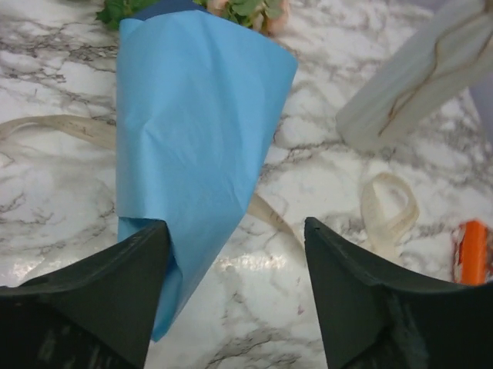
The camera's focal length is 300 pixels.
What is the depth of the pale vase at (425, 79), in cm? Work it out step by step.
True size ≈ 7.6 cm
Opposite edges: (401, 47), (443, 103)
Apparent size = √((443 - 401)² + (103 - 47)²) = 70 px
Depth = focal length × true size / apparent size = 300 × 7.6 / 70 = 32.6 cm
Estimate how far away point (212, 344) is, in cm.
27.9
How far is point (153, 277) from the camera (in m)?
0.124
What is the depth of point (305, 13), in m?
0.511
